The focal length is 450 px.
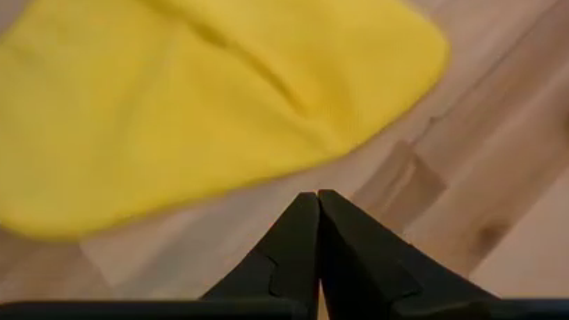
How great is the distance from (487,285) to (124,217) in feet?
0.70

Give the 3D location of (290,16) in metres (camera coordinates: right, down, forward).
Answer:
(0.003, -0.090, 0.275)

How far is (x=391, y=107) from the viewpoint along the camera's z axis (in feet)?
0.91

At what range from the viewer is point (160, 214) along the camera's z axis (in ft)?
0.85

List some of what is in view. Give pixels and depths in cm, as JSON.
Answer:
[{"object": "yellow towel", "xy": [184, 73], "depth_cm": 27.0}]

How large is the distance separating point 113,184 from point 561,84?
0.29m

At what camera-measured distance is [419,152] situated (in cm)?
28.2

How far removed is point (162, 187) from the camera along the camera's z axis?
0.849 ft

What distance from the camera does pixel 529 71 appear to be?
11.90 inches

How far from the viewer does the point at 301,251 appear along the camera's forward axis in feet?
0.24

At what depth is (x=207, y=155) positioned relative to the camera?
26.4 centimetres

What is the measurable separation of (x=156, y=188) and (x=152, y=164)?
0.046ft

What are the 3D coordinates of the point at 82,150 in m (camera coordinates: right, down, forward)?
(-0.118, -0.005, 0.260)

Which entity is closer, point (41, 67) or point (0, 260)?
point (0, 260)

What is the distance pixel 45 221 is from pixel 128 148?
60 millimetres

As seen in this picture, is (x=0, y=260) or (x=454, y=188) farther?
(x=454, y=188)

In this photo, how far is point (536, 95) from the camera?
299 mm
